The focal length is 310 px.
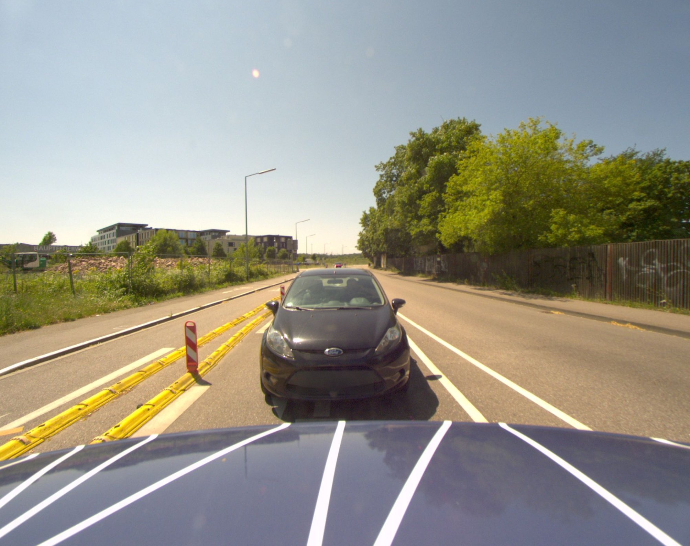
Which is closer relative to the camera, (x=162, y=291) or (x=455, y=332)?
(x=455, y=332)

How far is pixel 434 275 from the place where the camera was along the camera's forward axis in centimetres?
2694

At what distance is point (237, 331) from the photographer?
7948 mm

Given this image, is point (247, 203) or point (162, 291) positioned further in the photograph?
point (247, 203)

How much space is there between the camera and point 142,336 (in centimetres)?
771

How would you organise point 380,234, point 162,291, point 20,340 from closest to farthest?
point 20,340 → point 162,291 → point 380,234

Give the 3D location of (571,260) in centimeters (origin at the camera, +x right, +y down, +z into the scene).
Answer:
(907, -52, 1257)

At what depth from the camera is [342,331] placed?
356 cm

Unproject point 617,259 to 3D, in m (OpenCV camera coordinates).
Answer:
(9.23, -0.46, 10.68)

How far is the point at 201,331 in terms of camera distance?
7.99 m

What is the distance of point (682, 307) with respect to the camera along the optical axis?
8.82 m

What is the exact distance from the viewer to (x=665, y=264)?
923 cm

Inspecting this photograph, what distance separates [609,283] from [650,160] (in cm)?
5698

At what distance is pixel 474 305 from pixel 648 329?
5.31m

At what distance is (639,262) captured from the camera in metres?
9.93

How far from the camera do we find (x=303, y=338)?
342cm

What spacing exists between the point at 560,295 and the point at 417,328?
881cm

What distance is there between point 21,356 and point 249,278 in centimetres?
1864

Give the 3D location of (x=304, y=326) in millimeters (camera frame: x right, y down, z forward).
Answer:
(-468, 611, 3641)

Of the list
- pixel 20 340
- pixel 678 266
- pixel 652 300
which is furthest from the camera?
pixel 652 300

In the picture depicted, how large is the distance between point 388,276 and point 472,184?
64.5 feet

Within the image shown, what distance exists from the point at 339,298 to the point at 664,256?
33.0ft
